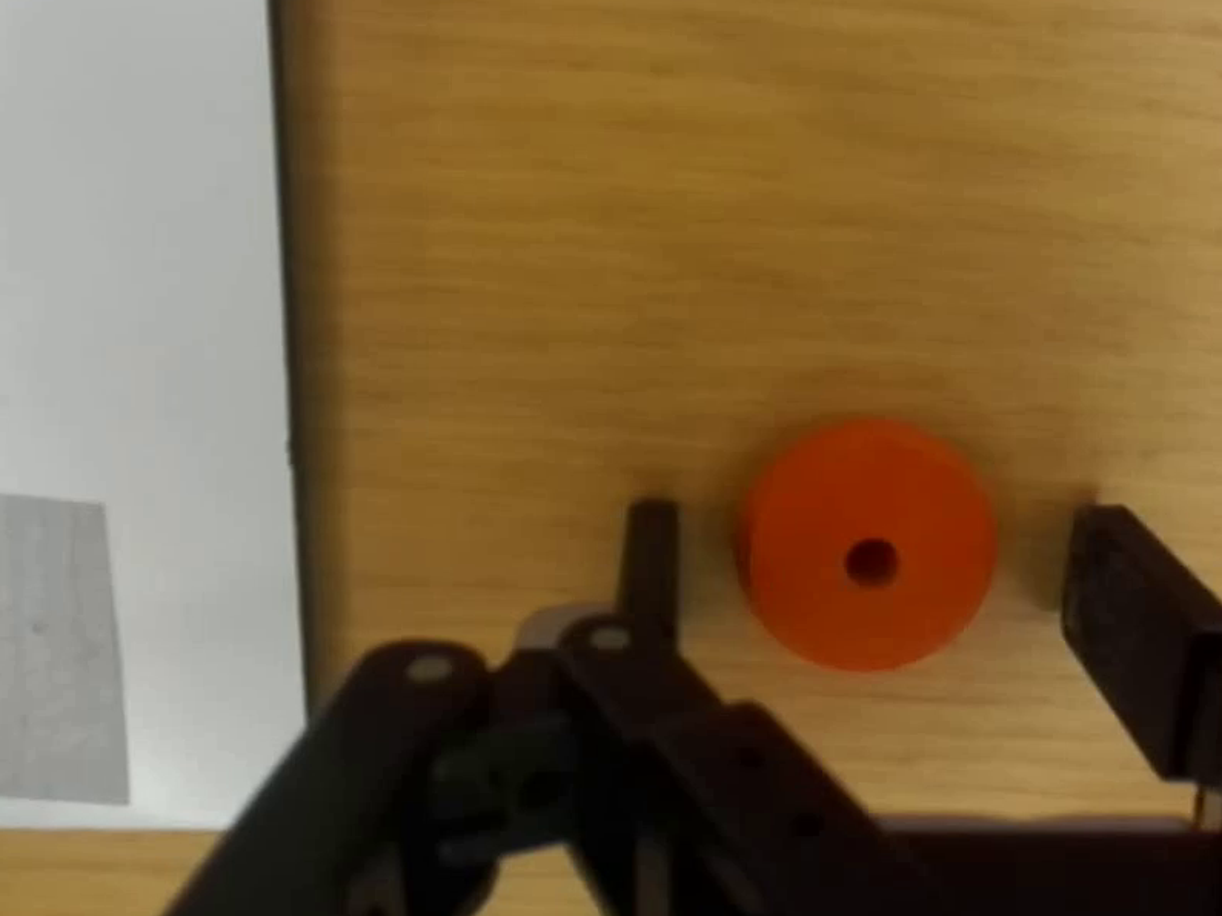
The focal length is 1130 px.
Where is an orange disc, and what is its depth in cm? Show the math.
Location: (866, 517)
Edge pixels: (751, 603), (982, 488)
Span in pixels = sqrt((982 - 751)^2 + (603 - 488)^2) = 258 px
Actual span: about 3.5 cm
Distance = focal length * actual span / span in pixels = 1130 * 3.5 / 258 = 15.3 cm
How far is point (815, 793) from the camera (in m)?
0.091
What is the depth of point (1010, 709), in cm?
17.3
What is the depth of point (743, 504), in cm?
16.0
